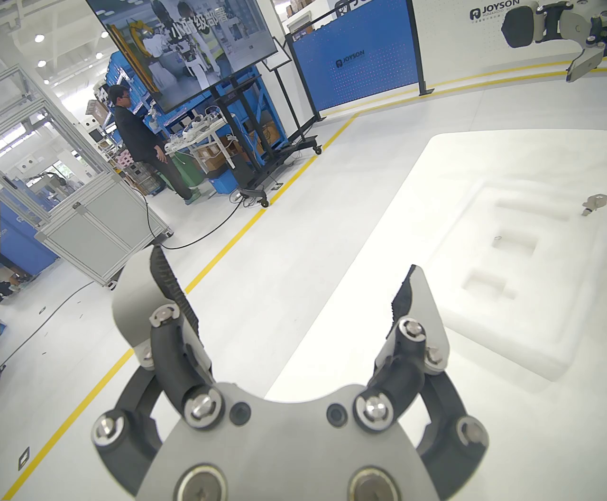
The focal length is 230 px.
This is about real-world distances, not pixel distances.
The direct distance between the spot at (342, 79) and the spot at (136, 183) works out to 427.5 centimeters.
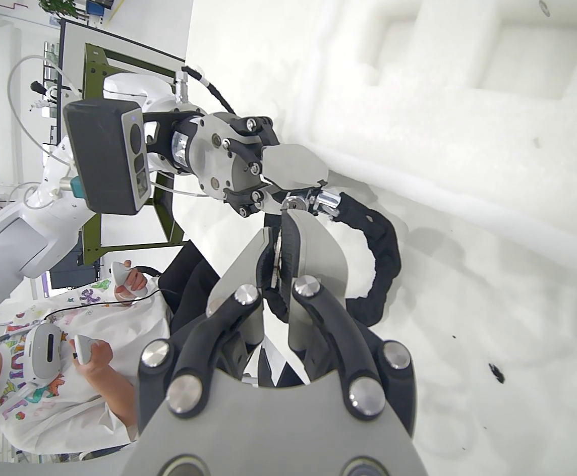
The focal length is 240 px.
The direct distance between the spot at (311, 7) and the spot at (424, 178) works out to 24.4 centimeters.
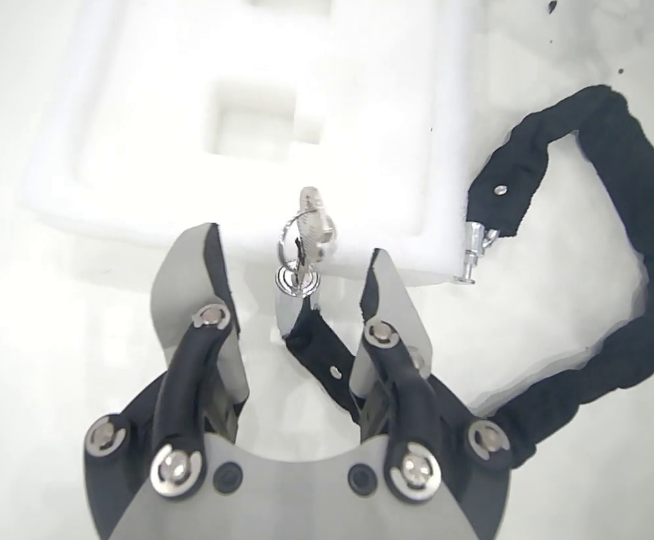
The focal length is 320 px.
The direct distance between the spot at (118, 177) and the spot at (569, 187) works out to 27.0 centimeters.
